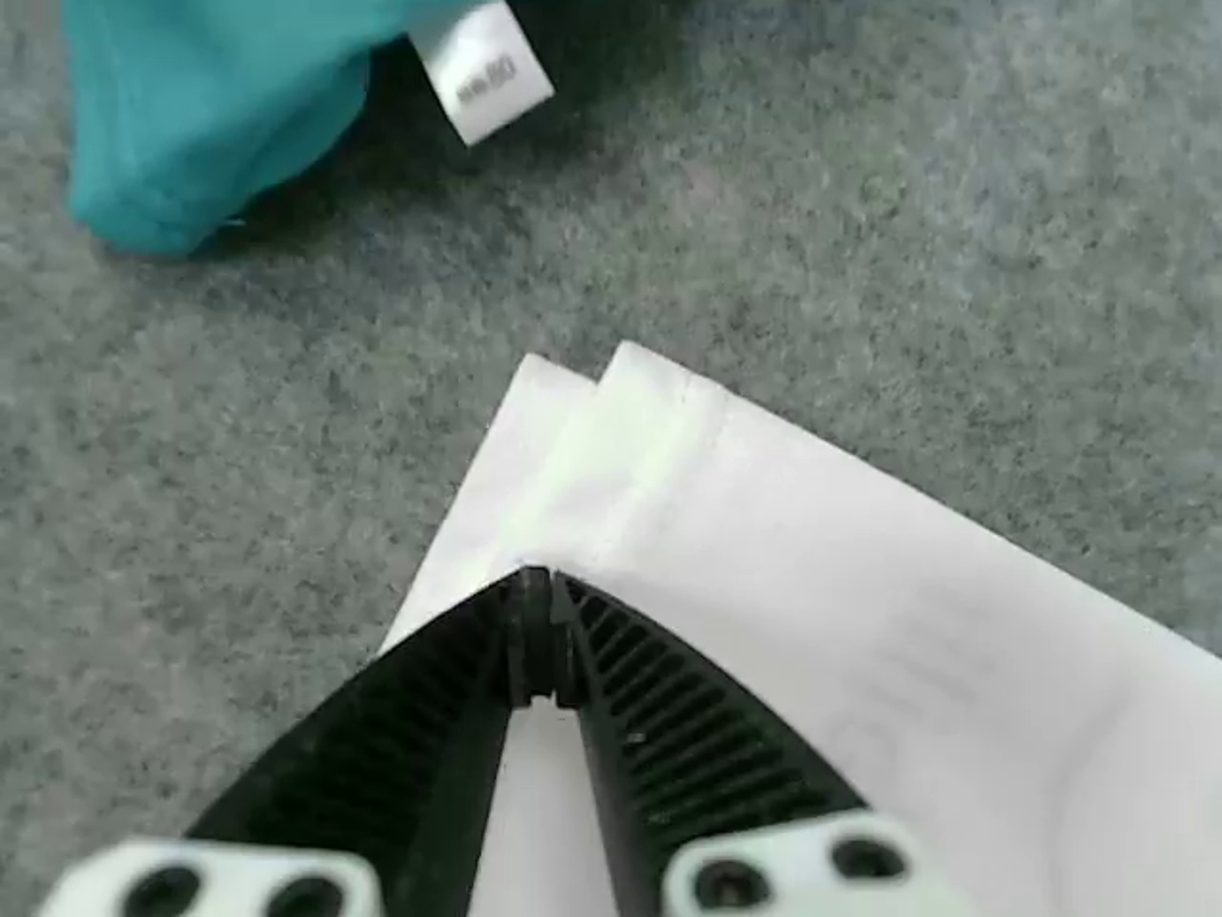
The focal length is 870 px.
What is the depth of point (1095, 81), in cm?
15.6
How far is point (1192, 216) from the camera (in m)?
0.155
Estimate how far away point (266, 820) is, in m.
0.080
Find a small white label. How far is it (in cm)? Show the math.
Location: (476, 75)
Endpoints: (436, 93), (530, 42)
Span in pixels = √((530 - 436)² + (93 - 42)²) = 107 px
Physical span ≈ 1.4 cm
Distance from the camera = focal length × physical span / span in pixels = 870 × 1.4 / 107 = 11.4 cm
